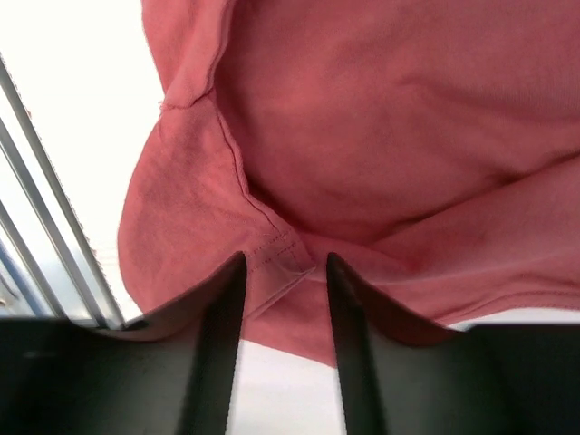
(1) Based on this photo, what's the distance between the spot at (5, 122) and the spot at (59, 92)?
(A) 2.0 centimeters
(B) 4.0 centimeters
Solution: B
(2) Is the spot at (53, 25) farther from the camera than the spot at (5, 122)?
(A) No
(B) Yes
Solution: A
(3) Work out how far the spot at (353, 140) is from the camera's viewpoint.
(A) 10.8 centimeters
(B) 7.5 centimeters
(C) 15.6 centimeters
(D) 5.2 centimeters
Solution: C
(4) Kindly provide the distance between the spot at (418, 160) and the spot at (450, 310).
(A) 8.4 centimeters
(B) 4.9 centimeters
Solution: A
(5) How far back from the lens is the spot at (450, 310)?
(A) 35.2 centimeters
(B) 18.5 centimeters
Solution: B
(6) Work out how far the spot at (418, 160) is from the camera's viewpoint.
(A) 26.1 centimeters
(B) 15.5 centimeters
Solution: B
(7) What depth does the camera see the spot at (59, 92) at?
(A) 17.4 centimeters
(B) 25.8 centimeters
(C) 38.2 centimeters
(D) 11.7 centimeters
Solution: A
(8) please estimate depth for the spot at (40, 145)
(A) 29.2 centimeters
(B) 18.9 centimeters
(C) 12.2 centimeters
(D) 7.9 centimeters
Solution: B
